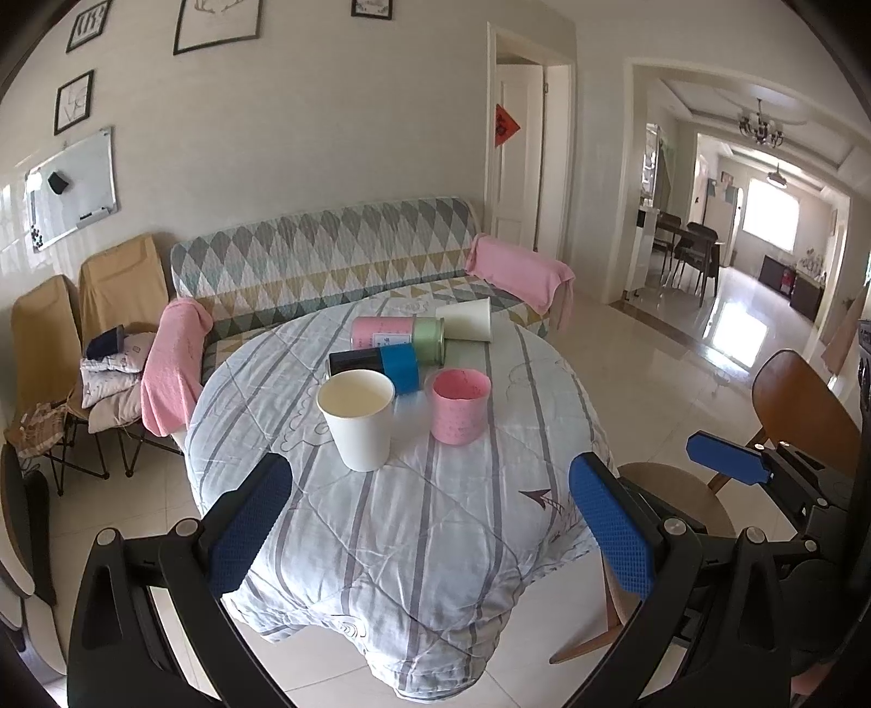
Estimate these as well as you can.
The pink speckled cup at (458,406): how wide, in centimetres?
The pink speckled cup at (458,406): about 5.7 cm.
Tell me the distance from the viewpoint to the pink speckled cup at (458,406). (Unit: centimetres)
Close to 32.7 cm.
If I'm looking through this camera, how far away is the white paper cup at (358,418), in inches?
I'd say 10.9 in.
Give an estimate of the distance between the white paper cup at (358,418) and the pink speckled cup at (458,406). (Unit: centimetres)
It comes to 10.2 cm.
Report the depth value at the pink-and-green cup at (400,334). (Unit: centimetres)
About 46.1 cm from the camera.
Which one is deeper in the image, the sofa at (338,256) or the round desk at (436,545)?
The sofa is the more distant one.
